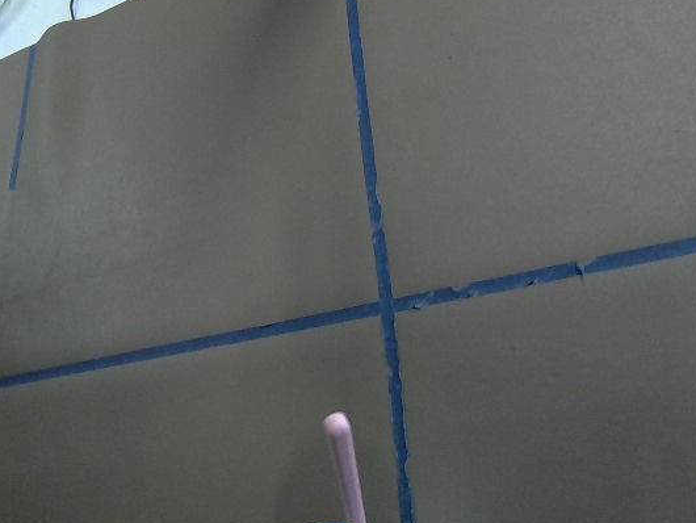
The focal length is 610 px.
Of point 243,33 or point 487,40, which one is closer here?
point 487,40

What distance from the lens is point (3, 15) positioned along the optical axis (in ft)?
3.179

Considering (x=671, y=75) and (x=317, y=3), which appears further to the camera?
(x=317, y=3)

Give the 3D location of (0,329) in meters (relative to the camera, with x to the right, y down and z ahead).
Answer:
(-0.332, 0.065, 0.574)

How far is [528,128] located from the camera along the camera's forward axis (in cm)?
42.2

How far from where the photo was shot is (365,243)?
1.460 feet

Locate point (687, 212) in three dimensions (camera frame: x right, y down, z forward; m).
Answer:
(0.202, -0.029, 0.365)

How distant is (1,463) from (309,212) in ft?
1.134

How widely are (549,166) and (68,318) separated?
0.425 meters

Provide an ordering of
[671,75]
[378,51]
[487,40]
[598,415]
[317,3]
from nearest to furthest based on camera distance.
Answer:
1. [598,415]
2. [671,75]
3. [487,40]
4. [378,51]
5. [317,3]

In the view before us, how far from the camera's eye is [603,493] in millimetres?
337

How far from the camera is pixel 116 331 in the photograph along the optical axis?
1.688 feet

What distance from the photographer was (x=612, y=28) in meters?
0.421

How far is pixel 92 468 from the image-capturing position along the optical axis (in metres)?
0.479

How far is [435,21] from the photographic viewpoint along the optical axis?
19.02 inches

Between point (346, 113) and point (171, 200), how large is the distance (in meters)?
0.175

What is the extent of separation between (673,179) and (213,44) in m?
0.420
